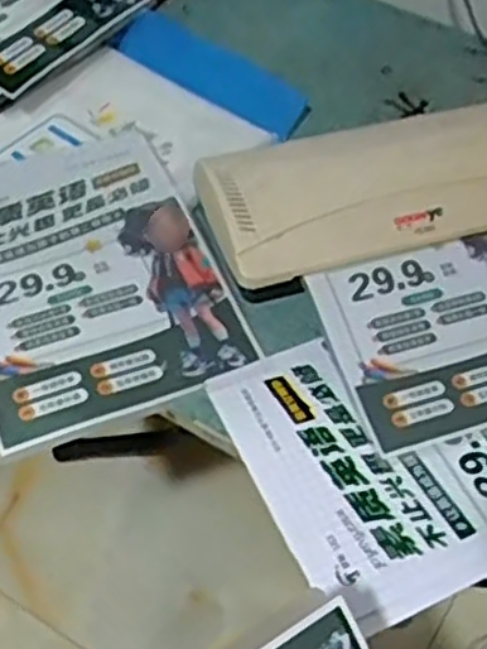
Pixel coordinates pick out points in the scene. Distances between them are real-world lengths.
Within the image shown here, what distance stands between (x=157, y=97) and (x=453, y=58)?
1.142ft

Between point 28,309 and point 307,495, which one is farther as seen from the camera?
point 28,309

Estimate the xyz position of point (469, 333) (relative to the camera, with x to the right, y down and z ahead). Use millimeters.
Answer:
(183, 8, 670)

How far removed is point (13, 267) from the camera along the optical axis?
27.98 inches

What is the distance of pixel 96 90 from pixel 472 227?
415 mm

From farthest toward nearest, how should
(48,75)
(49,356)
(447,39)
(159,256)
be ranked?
(447,39) → (48,75) → (159,256) → (49,356)

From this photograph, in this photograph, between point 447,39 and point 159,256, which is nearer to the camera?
point 159,256

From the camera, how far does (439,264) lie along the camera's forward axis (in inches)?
27.58

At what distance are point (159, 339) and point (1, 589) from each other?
1.647ft

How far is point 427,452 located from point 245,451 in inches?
5.27

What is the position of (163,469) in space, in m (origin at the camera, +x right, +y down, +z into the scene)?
(-0.105, 0.190, 1.096)

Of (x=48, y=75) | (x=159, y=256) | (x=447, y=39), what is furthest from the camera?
(x=447, y=39)

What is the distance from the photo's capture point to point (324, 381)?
651 millimetres

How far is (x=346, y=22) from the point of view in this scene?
96.7 cm

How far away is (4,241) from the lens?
73.2 cm

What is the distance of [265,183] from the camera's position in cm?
70.6

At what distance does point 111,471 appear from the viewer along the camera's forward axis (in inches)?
43.54

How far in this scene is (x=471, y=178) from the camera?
0.723 metres

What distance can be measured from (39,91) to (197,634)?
0.625 m

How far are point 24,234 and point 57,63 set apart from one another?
9.45 inches

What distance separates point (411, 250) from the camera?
2.335ft

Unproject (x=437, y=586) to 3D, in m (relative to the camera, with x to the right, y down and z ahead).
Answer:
(0.129, 0.174, 0.548)
